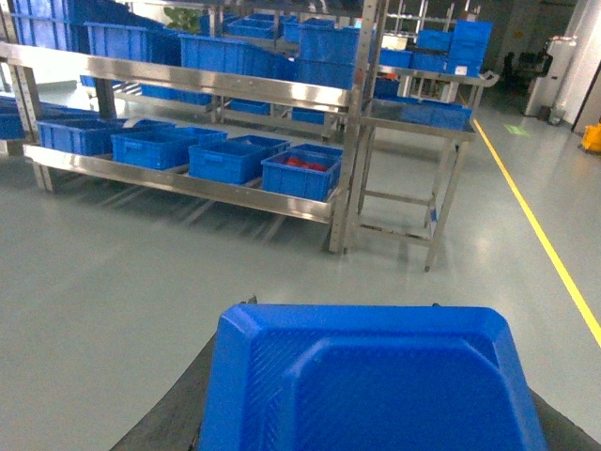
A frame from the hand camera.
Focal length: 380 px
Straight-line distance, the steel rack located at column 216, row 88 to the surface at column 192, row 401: 74.0 in.
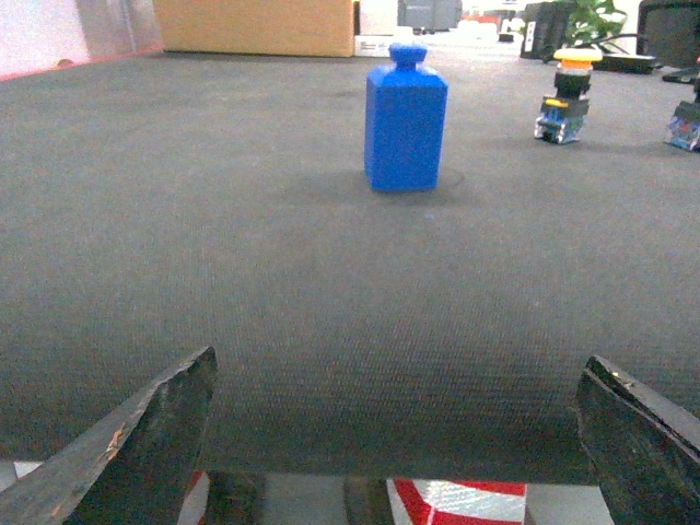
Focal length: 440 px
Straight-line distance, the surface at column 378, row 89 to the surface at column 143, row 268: 6.7 in.
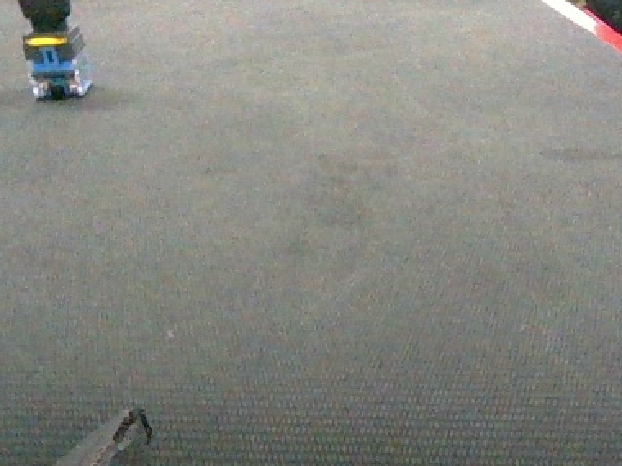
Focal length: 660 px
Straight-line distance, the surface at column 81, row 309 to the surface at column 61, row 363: 1.0 in.
